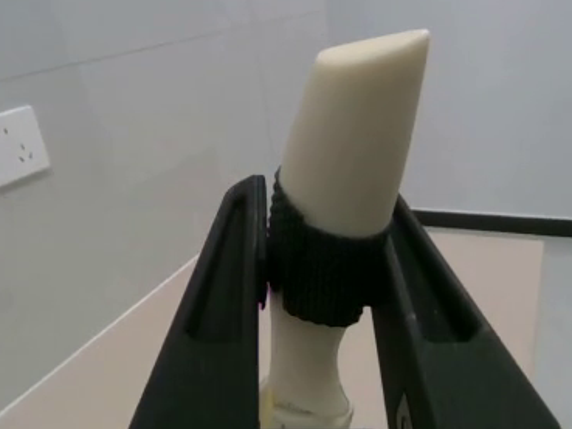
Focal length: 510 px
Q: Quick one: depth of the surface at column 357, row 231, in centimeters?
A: 9.7 cm.
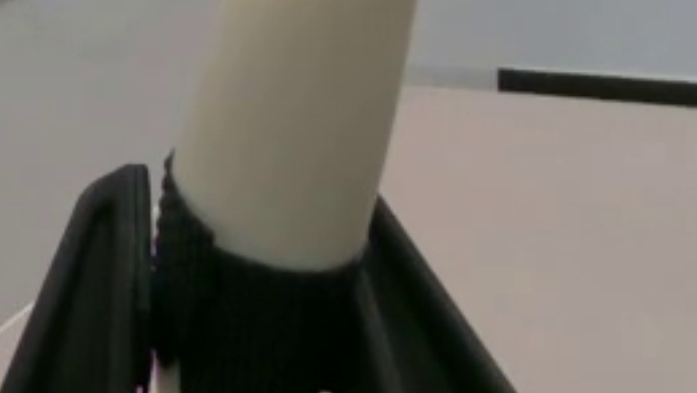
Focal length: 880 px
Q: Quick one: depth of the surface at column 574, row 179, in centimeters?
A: 86.0 cm.
